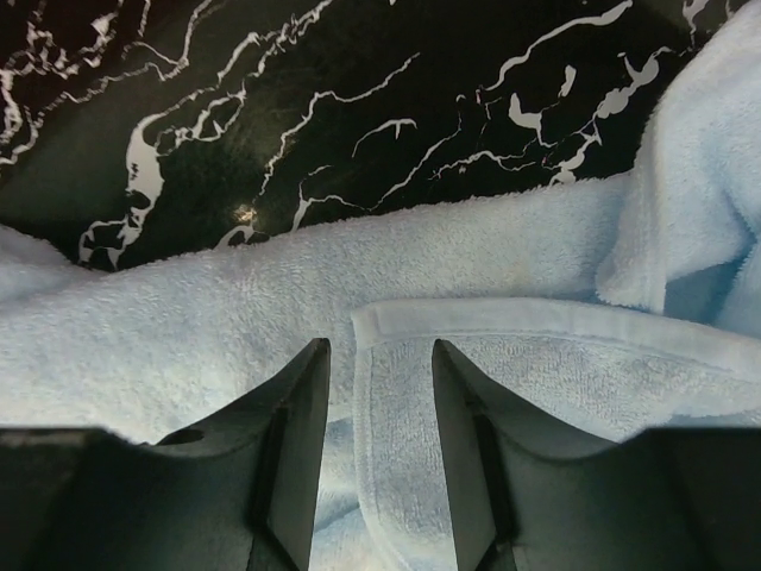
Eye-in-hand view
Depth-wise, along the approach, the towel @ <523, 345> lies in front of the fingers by 0.015m.
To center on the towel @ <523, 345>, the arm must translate right.
